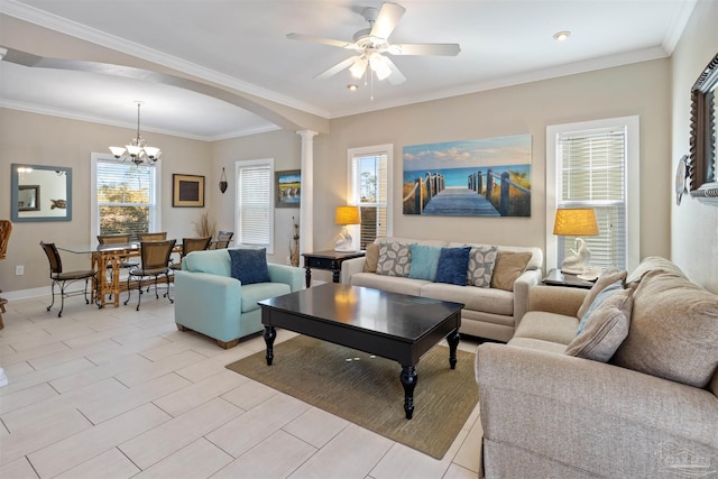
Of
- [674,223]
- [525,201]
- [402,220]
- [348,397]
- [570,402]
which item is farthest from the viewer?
[402,220]

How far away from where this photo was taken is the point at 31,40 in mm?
2721

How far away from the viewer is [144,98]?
475cm

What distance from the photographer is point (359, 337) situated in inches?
91.7

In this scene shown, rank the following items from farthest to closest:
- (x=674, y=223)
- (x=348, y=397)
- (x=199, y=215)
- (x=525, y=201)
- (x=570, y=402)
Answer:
(x=199, y=215)
(x=525, y=201)
(x=674, y=223)
(x=348, y=397)
(x=570, y=402)

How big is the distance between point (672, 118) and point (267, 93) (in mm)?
4187

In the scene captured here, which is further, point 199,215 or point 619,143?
point 199,215

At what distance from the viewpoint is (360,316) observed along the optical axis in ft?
8.31

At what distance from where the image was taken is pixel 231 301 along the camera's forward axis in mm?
3211

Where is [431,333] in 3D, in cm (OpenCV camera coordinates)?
(47, 61, 234)

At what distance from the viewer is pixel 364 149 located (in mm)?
5121

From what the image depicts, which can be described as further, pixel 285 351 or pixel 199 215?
pixel 199 215

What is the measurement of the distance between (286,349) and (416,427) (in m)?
1.50

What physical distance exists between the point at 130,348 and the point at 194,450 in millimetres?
1822

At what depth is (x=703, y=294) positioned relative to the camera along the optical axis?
1.39 meters

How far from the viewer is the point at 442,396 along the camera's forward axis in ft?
8.00

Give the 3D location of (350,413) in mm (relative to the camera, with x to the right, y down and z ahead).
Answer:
(-52, 1082, 2236)

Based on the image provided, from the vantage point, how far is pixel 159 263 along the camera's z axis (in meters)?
4.70

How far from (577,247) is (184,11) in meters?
4.14

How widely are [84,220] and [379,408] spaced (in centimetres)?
574

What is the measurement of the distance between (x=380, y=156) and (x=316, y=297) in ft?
8.70

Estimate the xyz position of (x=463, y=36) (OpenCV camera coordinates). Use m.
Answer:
(0.90, -1.74, 3.07)

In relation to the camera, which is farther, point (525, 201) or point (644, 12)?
point (525, 201)
